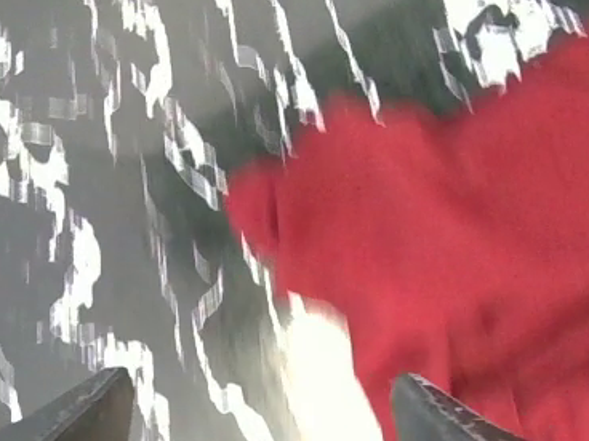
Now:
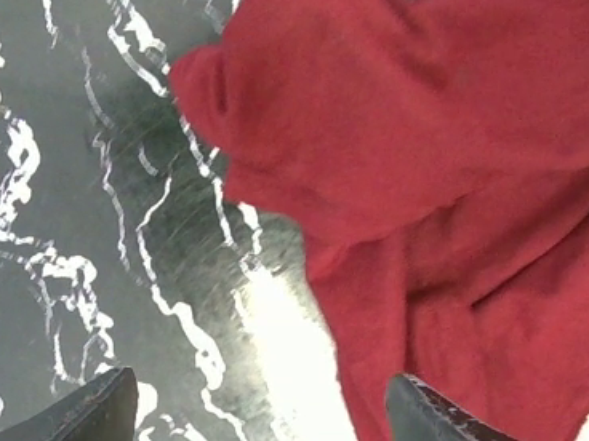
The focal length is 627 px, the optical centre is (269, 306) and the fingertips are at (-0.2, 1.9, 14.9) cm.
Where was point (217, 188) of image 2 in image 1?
[269, 294]
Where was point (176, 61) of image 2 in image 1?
[231, 184]
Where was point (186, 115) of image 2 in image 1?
[240, 233]
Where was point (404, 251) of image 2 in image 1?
[446, 344]
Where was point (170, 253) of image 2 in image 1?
[225, 352]
